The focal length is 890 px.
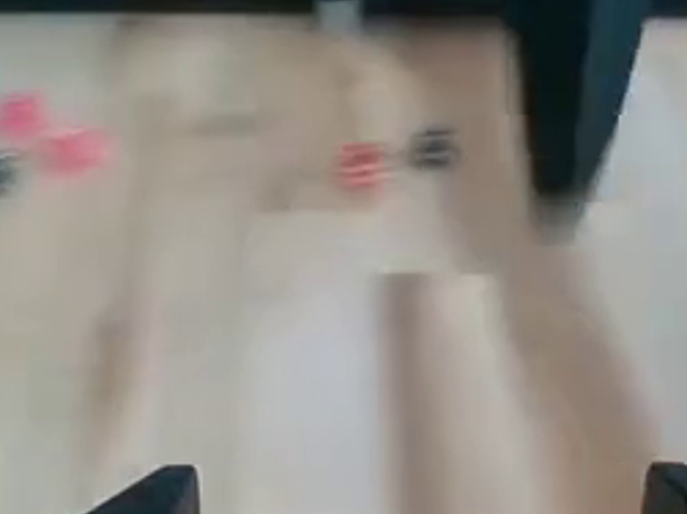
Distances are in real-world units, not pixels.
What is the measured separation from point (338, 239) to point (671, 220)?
0.463 ft

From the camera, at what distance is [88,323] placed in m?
0.318

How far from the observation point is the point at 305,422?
285 millimetres

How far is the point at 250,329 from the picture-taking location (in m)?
0.318

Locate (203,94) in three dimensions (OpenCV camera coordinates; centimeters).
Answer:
(-6.8, -7.8, 44.1)

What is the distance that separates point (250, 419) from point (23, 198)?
0.157 m

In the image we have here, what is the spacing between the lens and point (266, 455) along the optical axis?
0.275 metres

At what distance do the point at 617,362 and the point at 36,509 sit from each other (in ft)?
0.650

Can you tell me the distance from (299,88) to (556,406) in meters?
0.222

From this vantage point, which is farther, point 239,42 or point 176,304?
point 239,42

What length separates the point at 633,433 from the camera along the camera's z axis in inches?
11.20

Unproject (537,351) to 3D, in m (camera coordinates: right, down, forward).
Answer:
(0.069, 0.034, 0.312)

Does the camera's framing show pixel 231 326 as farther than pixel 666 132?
No

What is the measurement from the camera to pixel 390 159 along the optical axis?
402 mm

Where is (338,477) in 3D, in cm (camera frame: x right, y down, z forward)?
(-0.2, 6.8, 26.9)

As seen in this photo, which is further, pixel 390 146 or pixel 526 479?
pixel 390 146

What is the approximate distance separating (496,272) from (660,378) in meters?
0.075

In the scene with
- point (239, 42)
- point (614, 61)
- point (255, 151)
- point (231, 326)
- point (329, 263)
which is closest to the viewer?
point (614, 61)

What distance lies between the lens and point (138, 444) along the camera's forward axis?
27.7 centimetres

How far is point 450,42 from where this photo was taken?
485 mm

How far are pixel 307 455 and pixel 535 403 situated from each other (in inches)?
3.10

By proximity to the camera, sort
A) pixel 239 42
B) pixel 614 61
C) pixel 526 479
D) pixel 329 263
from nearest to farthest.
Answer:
1. pixel 614 61
2. pixel 526 479
3. pixel 329 263
4. pixel 239 42

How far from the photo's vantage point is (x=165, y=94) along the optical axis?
440 mm
